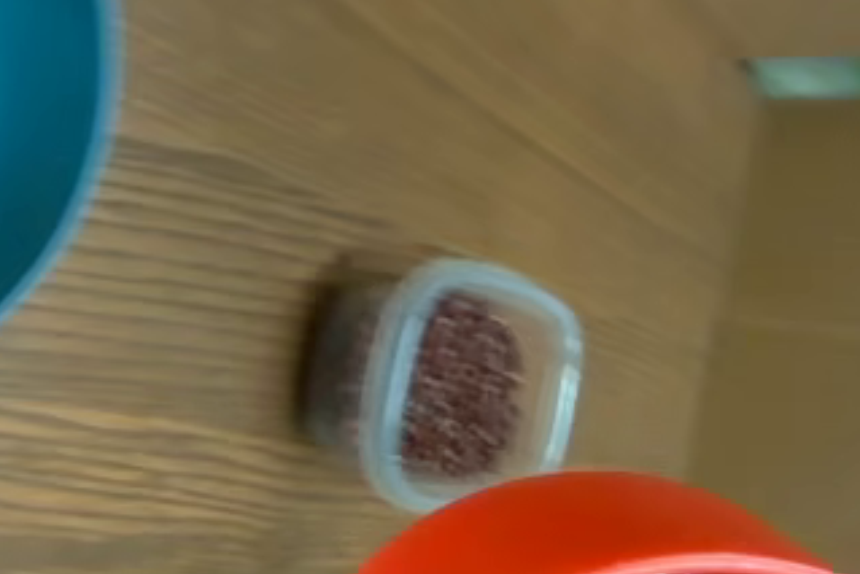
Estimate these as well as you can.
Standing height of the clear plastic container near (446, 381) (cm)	7.3
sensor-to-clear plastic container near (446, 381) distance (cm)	45.5
